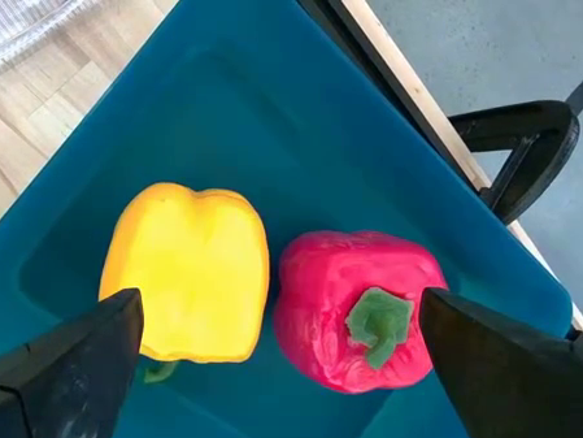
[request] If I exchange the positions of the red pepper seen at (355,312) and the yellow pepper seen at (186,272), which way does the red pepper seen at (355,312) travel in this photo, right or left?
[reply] left
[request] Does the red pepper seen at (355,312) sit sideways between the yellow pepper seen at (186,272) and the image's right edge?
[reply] yes
